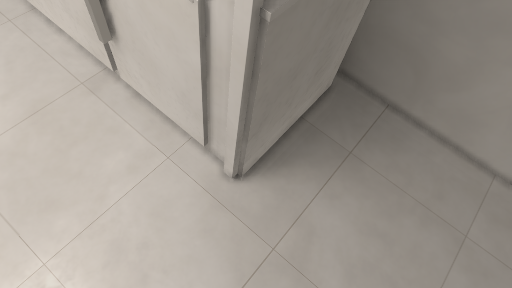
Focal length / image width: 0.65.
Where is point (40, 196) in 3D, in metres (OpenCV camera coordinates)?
(-0.861, 0.210, 1.353)

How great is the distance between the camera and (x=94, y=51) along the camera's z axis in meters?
1.62

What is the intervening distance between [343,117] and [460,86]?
1.712ft

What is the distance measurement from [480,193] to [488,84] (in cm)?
52.3

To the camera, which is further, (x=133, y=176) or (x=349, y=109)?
(x=349, y=109)

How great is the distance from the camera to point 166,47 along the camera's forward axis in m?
1.11

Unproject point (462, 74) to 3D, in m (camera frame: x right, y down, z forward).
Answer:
(0.875, -0.294, 1.435)

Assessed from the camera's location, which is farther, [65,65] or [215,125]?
[65,65]

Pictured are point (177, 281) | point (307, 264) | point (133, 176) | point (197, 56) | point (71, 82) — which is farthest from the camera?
point (71, 82)

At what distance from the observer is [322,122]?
5.542 feet

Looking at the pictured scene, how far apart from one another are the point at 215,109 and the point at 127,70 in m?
0.53

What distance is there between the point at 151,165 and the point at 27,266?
567 millimetres

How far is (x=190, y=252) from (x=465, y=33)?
1.37 metres

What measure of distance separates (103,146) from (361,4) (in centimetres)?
122.1

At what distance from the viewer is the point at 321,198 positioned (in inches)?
58.40

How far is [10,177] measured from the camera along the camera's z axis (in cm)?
137.8

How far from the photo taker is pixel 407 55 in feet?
5.07

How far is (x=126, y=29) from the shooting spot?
4.009 ft

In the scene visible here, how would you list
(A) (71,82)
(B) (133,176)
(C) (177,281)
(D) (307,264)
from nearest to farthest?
(C) (177,281) → (D) (307,264) → (B) (133,176) → (A) (71,82)

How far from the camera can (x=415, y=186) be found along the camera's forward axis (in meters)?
1.56

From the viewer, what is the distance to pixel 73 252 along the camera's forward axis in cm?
126.4

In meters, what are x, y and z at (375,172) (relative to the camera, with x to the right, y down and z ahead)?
(0.557, 0.133, 1.579)
